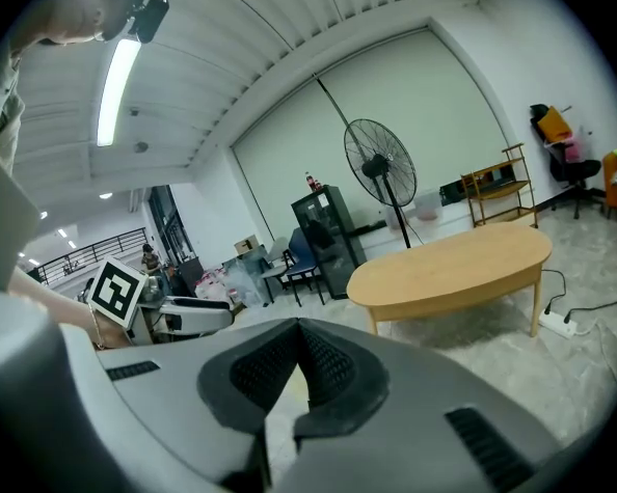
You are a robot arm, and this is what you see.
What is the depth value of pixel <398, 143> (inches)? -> 39.5 inches
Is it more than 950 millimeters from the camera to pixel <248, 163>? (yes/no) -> yes
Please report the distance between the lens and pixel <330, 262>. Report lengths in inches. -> 56.6 inches
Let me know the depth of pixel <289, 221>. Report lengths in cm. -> 234.6 centimeters
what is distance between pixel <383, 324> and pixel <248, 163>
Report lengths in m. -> 2.748 meters
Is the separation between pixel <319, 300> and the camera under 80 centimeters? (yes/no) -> no
